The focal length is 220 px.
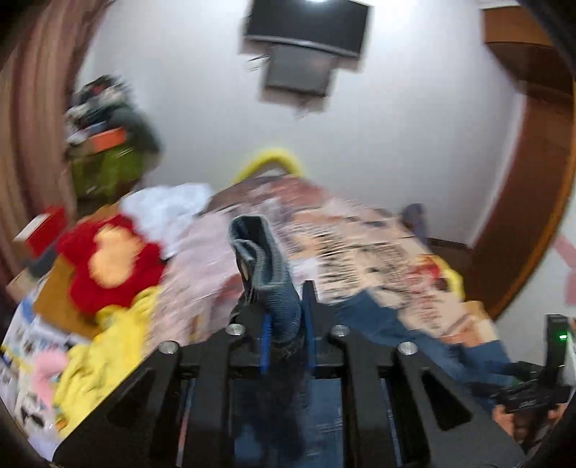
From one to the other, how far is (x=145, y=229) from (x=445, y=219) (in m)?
2.227

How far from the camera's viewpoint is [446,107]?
1161 mm

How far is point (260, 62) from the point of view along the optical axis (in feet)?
3.535

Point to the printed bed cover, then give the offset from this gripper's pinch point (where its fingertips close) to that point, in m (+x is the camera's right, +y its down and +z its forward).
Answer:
[359,251], offset (0.176, 0.015, 0.401)

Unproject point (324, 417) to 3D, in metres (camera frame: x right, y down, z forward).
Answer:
(0.051, 0.266, 0.231)

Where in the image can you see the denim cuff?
(262, 259)

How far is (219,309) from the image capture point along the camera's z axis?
1.249 feet

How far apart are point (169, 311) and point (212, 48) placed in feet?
4.906

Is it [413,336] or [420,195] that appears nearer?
[413,336]

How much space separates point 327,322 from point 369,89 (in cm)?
154.0

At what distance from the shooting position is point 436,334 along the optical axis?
0.373 meters

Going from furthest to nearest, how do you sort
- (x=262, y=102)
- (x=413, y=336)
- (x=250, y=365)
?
(x=262, y=102), (x=413, y=336), (x=250, y=365)

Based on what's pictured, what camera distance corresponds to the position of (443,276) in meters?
0.549

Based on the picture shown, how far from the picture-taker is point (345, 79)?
3.720 feet

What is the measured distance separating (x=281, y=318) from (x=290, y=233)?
21.07 inches

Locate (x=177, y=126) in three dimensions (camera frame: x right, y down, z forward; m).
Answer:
(-0.777, -0.735, 1.272)

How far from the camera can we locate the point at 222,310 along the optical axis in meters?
0.383

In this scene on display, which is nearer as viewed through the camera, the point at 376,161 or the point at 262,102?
the point at 262,102

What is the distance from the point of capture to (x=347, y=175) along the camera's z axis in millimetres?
1513
